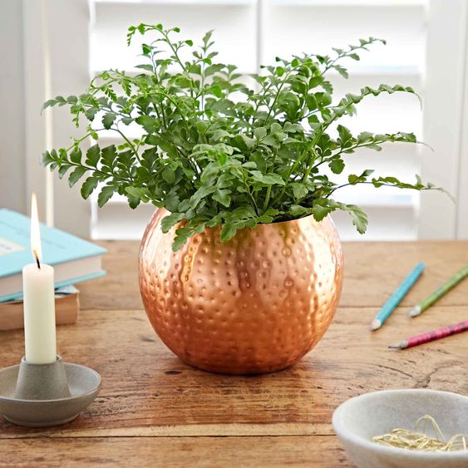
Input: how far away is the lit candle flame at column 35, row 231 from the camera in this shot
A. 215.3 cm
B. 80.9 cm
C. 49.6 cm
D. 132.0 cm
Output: B
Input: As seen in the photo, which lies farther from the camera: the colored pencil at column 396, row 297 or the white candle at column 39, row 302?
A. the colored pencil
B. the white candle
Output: A
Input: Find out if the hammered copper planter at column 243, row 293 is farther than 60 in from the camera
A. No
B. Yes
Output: A
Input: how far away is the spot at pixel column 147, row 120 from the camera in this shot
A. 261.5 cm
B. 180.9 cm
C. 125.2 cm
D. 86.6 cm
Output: D
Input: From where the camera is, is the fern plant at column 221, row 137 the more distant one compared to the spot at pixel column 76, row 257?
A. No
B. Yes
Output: A
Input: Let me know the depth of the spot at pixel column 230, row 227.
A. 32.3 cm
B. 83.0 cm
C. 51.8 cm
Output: B
